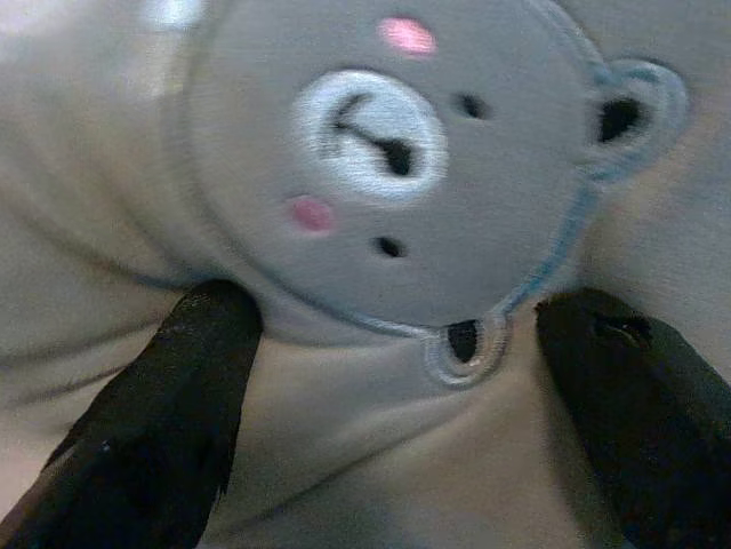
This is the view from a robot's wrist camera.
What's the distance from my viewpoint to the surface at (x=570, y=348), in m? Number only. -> 0.085
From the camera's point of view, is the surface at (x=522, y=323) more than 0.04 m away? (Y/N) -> Y
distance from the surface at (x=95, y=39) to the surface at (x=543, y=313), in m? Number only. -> 0.091
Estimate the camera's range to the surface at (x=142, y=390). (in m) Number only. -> 0.062
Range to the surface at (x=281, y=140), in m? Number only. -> 0.075
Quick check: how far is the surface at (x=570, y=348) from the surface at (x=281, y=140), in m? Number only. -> 0.063
